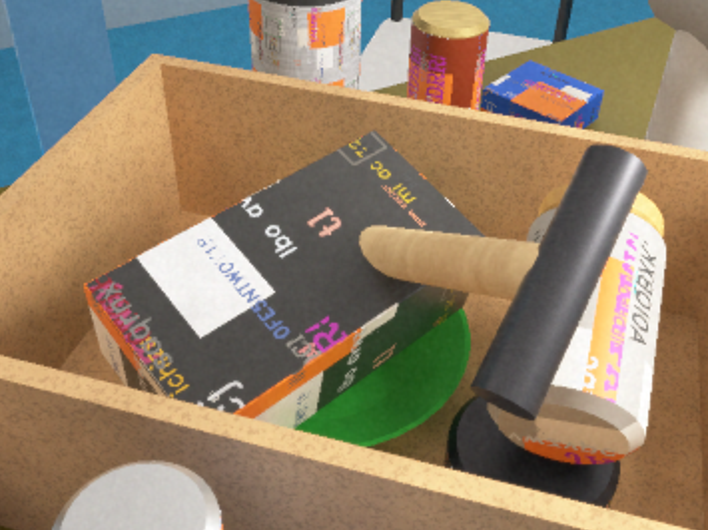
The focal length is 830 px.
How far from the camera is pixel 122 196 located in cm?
51.4

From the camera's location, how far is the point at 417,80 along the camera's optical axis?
0.570m

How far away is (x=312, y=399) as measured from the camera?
0.413m

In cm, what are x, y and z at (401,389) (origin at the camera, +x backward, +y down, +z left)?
(-47.2, 7.0, -2.7)

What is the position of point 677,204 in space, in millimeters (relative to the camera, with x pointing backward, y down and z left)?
(-477, -36, -189)

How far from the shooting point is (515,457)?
0.405 meters

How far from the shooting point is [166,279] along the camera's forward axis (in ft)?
1.280

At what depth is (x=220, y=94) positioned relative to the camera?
0.524 metres

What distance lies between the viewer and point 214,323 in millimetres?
380

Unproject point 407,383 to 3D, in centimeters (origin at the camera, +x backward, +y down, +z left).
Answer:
(-47.4, 6.7, -3.1)

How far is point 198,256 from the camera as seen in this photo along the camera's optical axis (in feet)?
1.311

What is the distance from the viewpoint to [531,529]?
0.963ft
